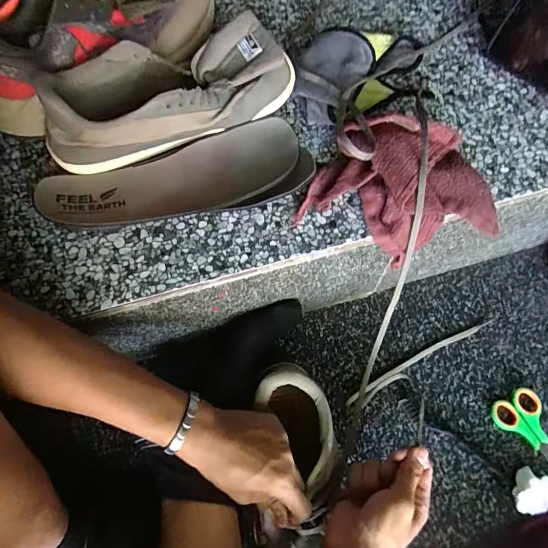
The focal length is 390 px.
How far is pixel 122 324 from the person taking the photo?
0.418 meters

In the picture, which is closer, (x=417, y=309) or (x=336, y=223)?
(x=336, y=223)

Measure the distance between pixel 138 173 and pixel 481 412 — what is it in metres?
0.507

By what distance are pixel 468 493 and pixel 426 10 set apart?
63.1 centimetres

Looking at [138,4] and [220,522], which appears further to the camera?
[138,4]

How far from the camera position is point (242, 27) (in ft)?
1.414

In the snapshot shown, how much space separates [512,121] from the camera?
1.511 ft

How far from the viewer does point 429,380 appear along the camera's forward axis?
1.688ft

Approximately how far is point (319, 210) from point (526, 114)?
28.2 cm

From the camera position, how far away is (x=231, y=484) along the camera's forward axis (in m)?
0.374

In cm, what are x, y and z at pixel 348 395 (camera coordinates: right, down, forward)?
(9.6, 15.6, 50.5)

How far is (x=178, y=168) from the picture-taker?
0.436 meters

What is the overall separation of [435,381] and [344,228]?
25.5 cm

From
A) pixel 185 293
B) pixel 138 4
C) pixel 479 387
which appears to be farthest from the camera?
pixel 479 387

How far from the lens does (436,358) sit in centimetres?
52.5

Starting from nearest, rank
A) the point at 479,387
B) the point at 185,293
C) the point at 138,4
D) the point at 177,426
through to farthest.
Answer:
the point at 177,426
the point at 185,293
the point at 138,4
the point at 479,387

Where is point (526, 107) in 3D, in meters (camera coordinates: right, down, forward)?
(0.301, -0.198, 0.467)

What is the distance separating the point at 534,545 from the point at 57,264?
589 mm

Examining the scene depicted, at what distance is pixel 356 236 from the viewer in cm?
40.5

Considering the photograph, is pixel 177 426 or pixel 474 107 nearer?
pixel 177 426

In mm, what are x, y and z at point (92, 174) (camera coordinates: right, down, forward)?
(-199, -110, 431)

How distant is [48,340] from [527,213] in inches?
20.32

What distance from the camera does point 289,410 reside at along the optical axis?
1.648 ft
